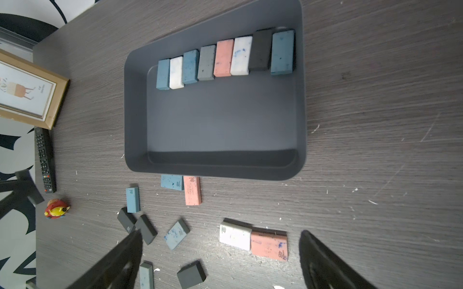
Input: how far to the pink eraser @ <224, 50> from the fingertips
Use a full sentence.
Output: The pink eraser @ <224, 50> sits 8.6 inches from the gripper's fingertips.
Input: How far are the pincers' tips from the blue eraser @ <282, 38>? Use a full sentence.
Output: The Euclidean distance from the gripper fingertips to the blue eraser @ <282, 38> is 8.3 inches.
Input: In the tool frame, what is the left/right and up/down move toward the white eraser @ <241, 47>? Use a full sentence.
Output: Aligning the claw with the white eraser @ <241, 47> in the gripper frame takes 0.8 inches to the right and 3.9 inches up.
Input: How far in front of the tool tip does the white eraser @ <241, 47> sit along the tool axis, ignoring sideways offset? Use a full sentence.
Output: The gripper's remaining advance to be level with the white eraser @ <241, 47> is 7.3 inches.
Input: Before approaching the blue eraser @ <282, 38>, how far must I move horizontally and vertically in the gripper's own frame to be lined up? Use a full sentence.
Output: In the gripper's frame, pointing the fingers straight at the blue eraser @ <282, 38> calls for a shift of 2.7 inches to the right and 4.3 inches up.
